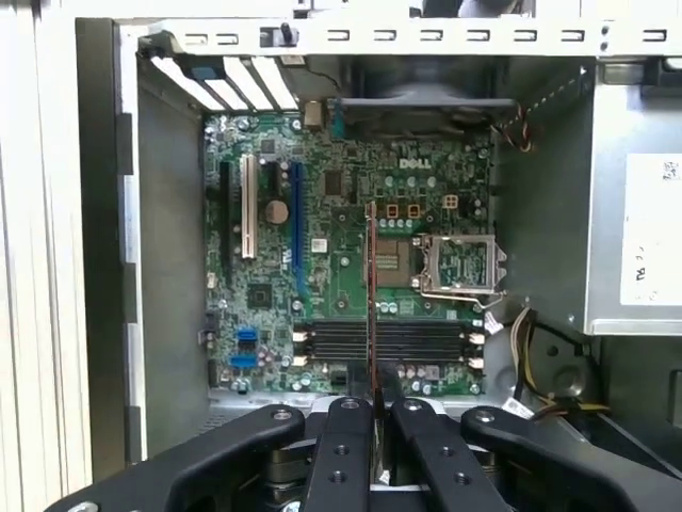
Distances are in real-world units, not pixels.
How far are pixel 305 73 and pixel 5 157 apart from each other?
312mm

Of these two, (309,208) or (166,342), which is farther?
(309,208)

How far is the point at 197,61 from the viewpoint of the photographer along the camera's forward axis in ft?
0.727

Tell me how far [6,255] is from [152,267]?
0.216m

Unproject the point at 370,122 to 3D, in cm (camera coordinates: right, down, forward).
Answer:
(1.8, -8.8, 26.5)

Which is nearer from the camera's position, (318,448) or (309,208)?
(318,448)

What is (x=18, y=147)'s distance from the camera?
38.3 cm

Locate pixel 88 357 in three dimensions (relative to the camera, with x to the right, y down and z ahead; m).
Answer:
(-0.130, 0.050, 0.214)

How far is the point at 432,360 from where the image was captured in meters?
0.365

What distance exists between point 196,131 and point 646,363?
0.397 m

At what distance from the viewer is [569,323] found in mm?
236

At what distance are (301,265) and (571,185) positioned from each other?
0.213m

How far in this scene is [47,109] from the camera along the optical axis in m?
0.379

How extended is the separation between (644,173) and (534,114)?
0.091 m

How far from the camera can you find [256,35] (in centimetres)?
20.1

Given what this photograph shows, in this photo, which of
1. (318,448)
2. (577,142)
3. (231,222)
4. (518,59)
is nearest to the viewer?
(318,448)

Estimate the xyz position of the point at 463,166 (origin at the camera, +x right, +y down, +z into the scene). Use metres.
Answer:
(0.102, -0.079, 0.354)

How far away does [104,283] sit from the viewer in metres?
0.213

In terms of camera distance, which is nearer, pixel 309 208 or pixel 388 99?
pixel 388 99

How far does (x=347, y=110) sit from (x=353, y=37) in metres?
0.036

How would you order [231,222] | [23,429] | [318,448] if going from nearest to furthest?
[318,448]
[231,222]
[23,429]

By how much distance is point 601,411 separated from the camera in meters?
0.337

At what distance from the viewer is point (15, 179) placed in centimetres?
38.6
